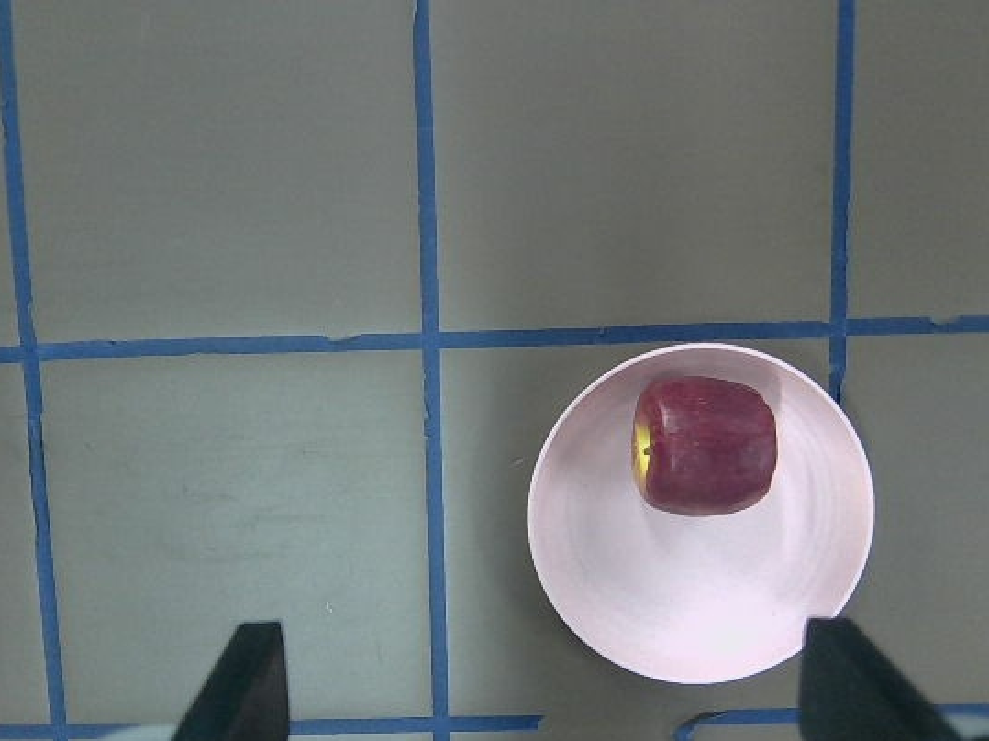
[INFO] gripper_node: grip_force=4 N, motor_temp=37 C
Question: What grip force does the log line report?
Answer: The log line reports a grip force of 4 N.

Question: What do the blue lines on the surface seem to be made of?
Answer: Strips of adhesive tape

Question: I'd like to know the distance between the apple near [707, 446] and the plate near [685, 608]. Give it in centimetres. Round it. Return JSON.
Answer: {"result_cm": 13}

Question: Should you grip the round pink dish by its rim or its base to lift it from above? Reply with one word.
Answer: Rim

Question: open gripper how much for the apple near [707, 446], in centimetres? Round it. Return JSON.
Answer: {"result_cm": 8}

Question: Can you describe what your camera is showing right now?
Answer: A dark red apple, likely a fake one, lies on its side in a pale pink bowl on a grey surface marked into a grid with blue tape.

